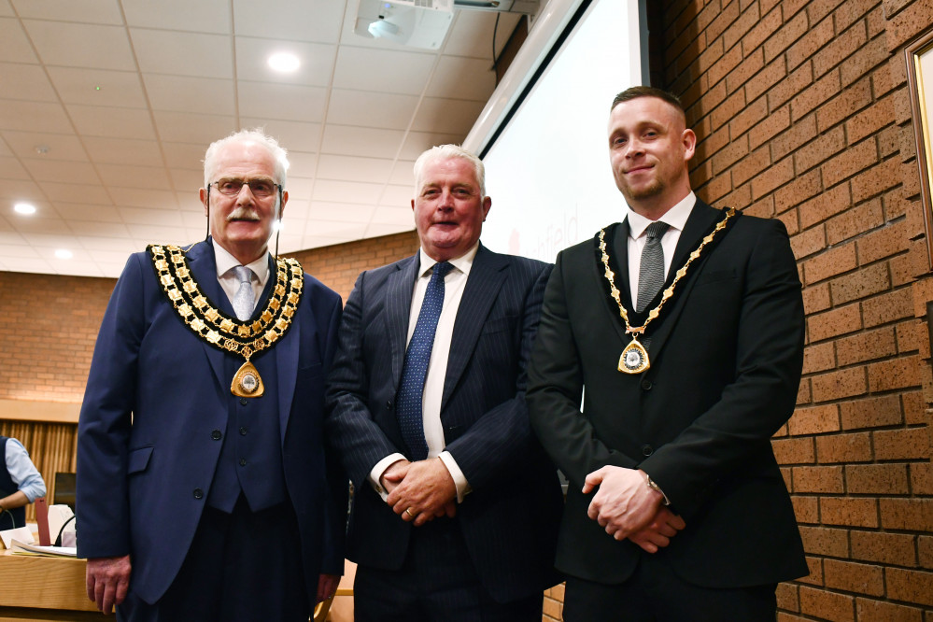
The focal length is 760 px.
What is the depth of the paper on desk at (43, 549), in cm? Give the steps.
Edges: (11, 545), (77, 554)
Physical span ≈ 18.7 cm
Span in pixels = sqrt((77 - 11)^2 + (554 - 545)^2) = 67 px
Distance from the camera = focal length * physical span / span in pixels = 760 * 18.7 / 67 = 212.1 cm
